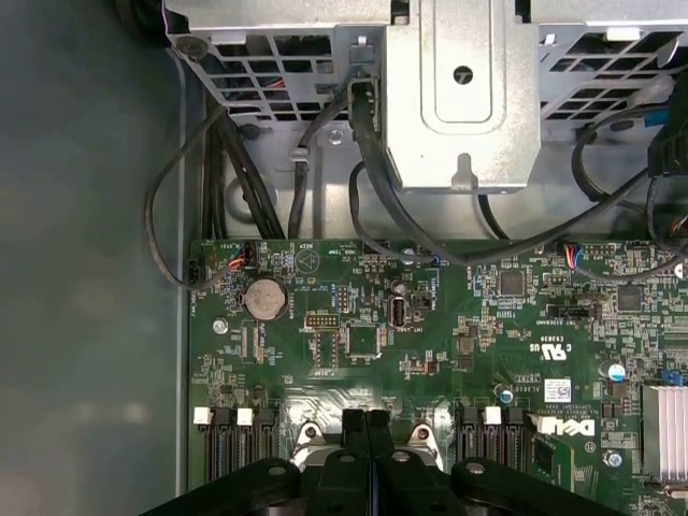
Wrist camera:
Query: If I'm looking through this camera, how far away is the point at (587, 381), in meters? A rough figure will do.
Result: It's about 0.21 meters away.
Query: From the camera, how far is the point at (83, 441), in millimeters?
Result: Close to 137 millimeters.
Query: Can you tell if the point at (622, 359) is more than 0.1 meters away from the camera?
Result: Yes
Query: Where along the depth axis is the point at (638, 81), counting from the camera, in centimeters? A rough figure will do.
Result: It's roughly 17 centimeters from the lens.
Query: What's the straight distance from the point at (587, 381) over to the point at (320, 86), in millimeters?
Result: Looks like 189 millimeters.
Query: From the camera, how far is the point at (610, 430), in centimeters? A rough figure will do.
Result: It's 21 centimeters away.
